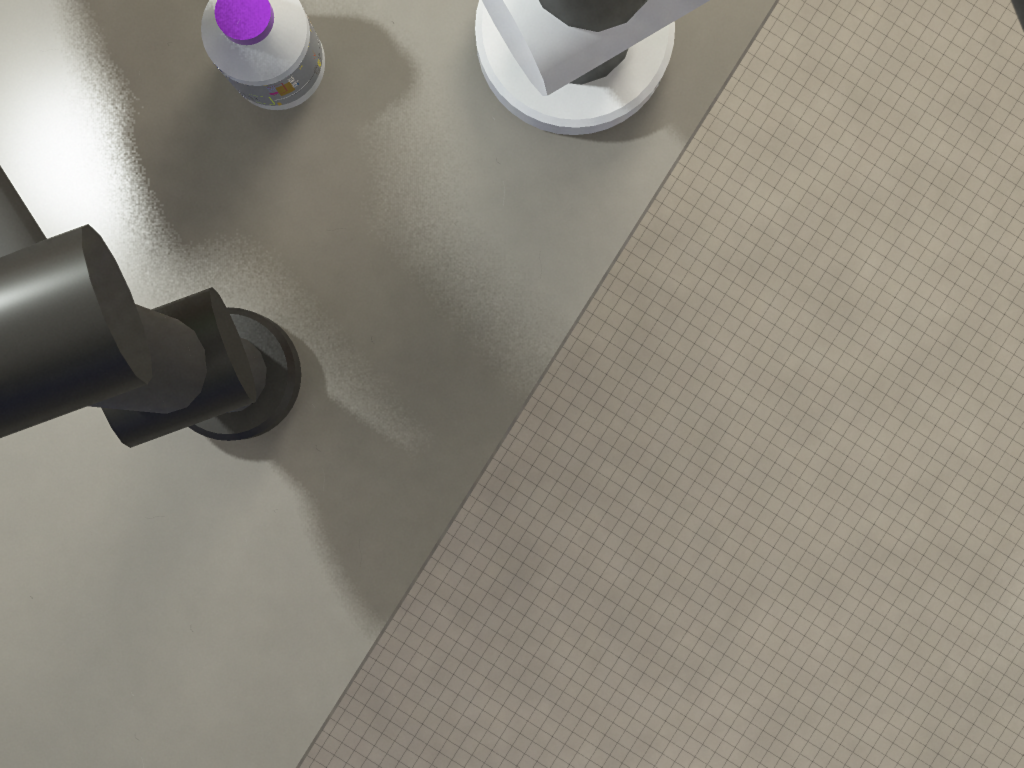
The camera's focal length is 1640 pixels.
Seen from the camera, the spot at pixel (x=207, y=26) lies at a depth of 90.7 centimetres.
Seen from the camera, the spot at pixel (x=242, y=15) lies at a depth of 87.6 centimetres.
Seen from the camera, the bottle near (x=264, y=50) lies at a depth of 89.7 centimetres.
